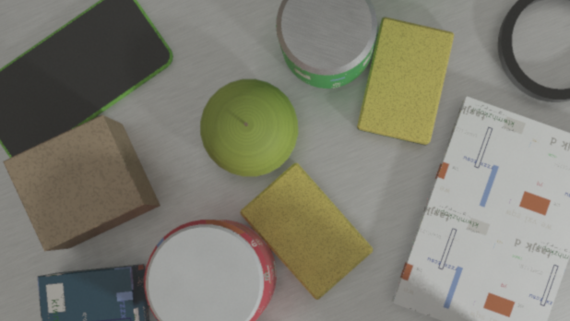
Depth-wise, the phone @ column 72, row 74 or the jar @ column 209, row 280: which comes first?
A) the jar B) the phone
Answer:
A
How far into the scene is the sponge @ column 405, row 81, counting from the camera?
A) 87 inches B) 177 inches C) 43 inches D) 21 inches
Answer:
C
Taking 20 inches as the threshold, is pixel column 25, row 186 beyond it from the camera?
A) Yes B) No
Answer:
A
